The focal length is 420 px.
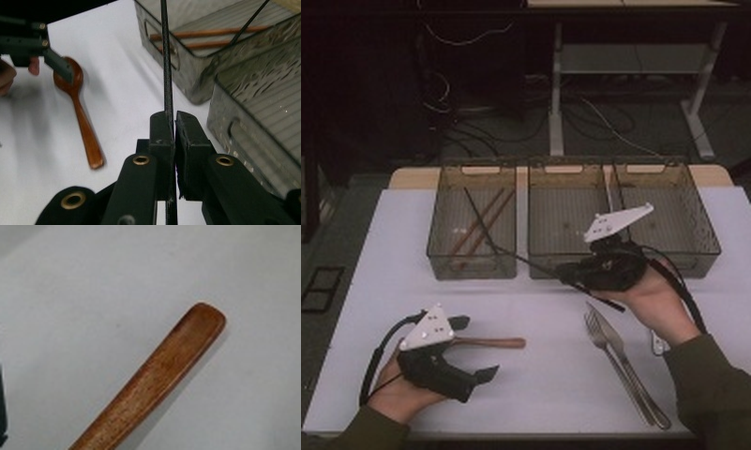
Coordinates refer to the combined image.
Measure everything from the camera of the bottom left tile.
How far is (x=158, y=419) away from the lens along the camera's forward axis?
0.148m

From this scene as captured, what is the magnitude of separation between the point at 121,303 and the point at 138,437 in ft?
0.202

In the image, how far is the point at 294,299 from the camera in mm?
187

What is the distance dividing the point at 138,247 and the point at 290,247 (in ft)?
0.253

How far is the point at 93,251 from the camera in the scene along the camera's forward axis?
20.1cm

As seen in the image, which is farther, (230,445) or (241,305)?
(241,305)

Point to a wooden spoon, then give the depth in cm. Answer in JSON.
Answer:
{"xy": [135, 404], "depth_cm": 14.4}

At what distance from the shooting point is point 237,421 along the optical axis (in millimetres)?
149

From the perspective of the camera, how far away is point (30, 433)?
0.143 meters

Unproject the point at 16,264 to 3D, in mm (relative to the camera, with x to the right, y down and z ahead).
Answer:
(-60, -33, 193)

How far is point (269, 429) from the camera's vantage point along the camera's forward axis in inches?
5.80

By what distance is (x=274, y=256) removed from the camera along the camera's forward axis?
205 mm

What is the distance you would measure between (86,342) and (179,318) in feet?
0.131

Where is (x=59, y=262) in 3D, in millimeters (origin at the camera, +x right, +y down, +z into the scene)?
(-42, -35, 195)

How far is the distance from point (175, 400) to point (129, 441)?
2.3 centimetres

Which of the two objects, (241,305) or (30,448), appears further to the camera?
(241,305)

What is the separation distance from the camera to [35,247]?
0.201 m

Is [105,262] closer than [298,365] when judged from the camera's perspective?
No
